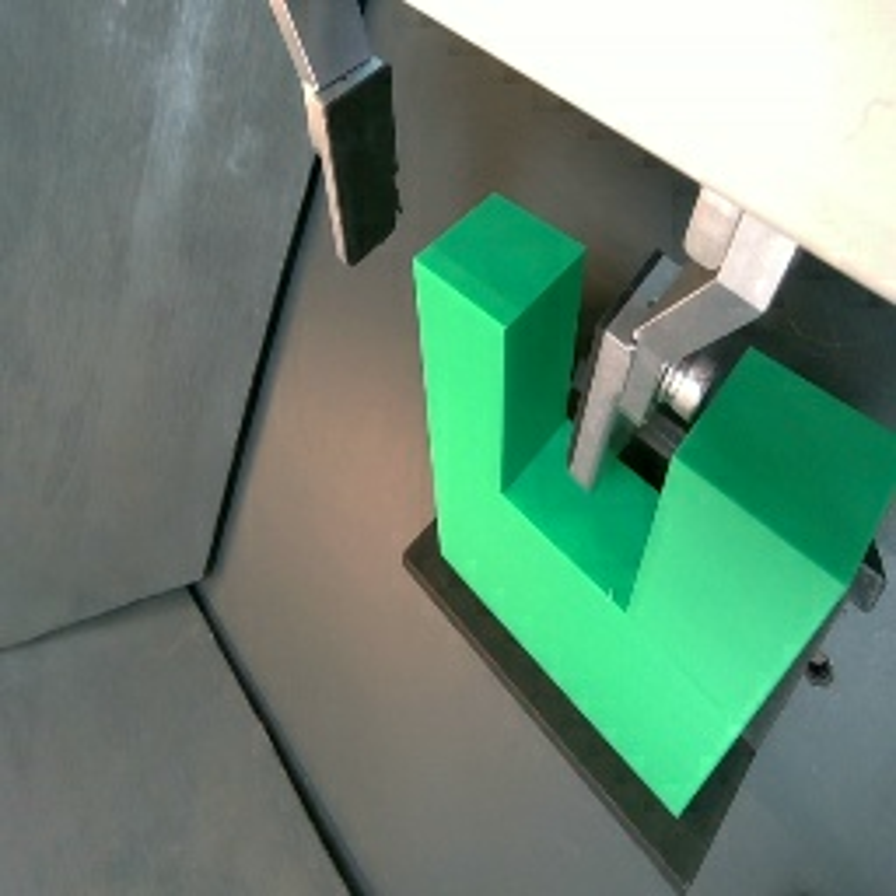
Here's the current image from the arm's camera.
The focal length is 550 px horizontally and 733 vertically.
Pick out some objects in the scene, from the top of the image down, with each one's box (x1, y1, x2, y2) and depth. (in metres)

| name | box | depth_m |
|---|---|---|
| green U-shaped block | [416, 196, 896, 816] | 0.128 |
| black base plate | [406, 525, 752, 892] | 0.155 |

